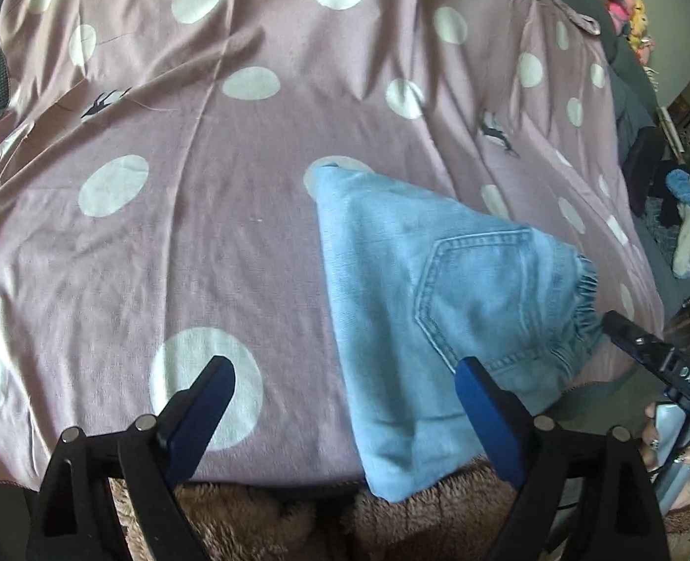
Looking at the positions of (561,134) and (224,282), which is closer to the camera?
(224,282)

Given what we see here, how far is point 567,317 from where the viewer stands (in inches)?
8.12

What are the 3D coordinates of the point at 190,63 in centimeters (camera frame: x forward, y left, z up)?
(25.5, 18.4, 25.6)

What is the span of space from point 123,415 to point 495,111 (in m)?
0.607

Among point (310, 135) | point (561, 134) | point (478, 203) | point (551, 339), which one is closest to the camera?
point (551, 339)

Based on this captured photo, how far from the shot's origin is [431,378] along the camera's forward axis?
17.5 centimetres

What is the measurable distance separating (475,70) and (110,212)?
512 millimetres

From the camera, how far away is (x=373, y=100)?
0.333 meters

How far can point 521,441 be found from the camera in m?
0.062

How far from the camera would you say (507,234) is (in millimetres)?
197

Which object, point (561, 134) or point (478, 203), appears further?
point (561, 134)

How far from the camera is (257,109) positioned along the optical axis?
0.273 metres

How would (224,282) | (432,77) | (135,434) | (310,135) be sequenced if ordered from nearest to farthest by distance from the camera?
(135,434), (224,282), (310,135), (432,77)

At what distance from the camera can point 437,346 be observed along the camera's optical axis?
0.599ft

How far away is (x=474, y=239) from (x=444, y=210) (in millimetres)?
29

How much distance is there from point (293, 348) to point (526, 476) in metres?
0.146

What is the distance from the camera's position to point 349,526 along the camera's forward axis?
14.3 centimetres

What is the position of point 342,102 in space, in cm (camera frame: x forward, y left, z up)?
(31.6, 0.3, 21.1)

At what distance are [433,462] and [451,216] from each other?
15.5 cm

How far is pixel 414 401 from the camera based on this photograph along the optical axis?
6.66 inches

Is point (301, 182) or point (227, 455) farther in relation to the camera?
point (301, 182)

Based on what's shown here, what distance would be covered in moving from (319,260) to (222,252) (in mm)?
67

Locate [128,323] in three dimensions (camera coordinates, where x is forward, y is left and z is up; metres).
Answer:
(0.153, 0.135, -0.027)
